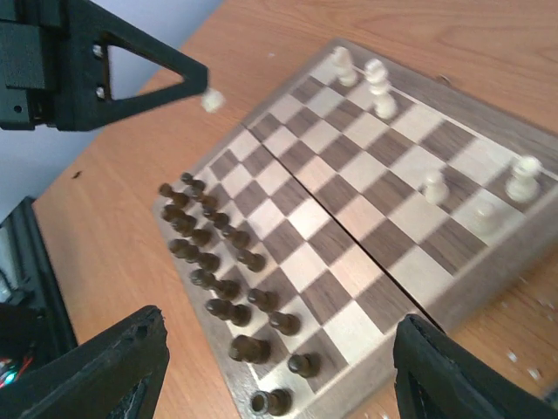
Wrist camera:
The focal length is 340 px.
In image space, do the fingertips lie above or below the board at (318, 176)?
Below.

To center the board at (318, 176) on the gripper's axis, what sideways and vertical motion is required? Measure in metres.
0.031m right, 0.042m down.

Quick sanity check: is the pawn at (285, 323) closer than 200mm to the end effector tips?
yes

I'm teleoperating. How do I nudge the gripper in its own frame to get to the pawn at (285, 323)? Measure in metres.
0.002m right, 0.106m down, 0.101m forward.

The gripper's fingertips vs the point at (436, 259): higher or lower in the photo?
Lower.

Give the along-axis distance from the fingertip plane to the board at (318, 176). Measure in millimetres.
209mm.

